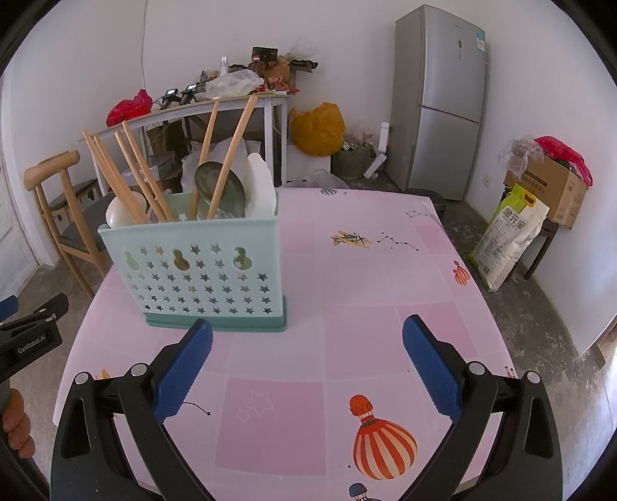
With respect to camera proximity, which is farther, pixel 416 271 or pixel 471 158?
pixel 471 158

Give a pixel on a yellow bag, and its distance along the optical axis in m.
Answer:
(316, 128), 1.528 m

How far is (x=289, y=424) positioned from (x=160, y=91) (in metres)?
2.688

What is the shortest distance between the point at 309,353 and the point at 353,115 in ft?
6.949

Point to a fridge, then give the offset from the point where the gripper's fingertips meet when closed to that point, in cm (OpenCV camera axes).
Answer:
(439, 100), offset (95.1, -113.4, 109.4)

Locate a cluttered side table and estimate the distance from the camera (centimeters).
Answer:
(238, 100), 77.5 centimeters

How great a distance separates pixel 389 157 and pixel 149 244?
2157 millimetres

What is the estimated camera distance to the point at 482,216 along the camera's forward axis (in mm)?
1542

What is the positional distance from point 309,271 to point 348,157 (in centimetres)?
165.2

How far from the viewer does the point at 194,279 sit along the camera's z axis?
206mm

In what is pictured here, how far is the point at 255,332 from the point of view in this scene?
10.00 inches

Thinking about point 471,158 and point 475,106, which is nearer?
point 475,106

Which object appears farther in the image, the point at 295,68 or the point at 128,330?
the point at 295,68

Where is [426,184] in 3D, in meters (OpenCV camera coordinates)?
(0.946, -0.553, 1.634)

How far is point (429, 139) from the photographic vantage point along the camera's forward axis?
141.2 cm

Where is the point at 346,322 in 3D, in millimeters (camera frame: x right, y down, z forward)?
(48, 80, 268)

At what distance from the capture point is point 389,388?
19.9 centimetres

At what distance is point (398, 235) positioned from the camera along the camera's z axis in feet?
1.365

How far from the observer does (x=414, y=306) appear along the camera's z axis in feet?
0.932

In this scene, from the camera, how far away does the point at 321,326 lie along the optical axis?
0.264 m
